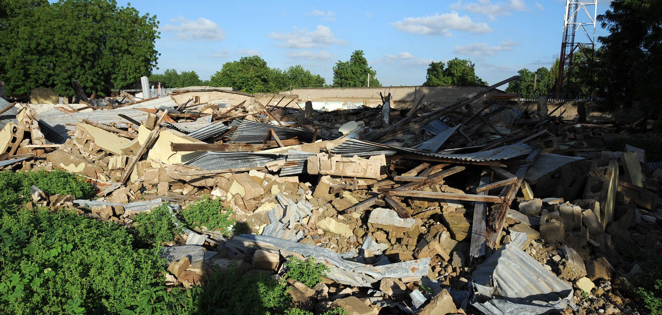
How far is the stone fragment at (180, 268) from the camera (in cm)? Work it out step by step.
Edges: (170, 273), (188, 257)
True size ~ 26.8 cm
Size in pixels = sqrt((188 - 170)**2 + (273 - 257)**2) = 24 px
Focal length ~ 380 px
Depth = focal length * true size / size in pixels = 380 * 26.8 / 24 = 424.3 cm
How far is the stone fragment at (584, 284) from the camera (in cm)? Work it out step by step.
Edges: (577, 279), (592, 289)
True size ~ 19.4 cm
Size in pixels = sqrt((592 - 577)**2 + (289 - 279)**2) = 18 px
Depth = focal length * true size / size in pixels = 380 * 19.4 / 18 = 409.6 cm
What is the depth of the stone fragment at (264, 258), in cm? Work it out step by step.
Edges: (252, 260), (280, 260)
True size ~ 33.3 cm
Size in pixels = 280 - 252 = 28 px
Depth = focal length * true size / size in pixels = 380 * 33.3 / 28 = 451.9 cm
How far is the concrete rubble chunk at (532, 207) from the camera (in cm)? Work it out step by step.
Edges: (518, 206), (542, 206)
True size ~ 33.9 cm
Size in pixels = 542 - 518 = 24 px
Depth = focal length * true size / size in pixels = 380 * 33.9 / 24 = 536.8 cm
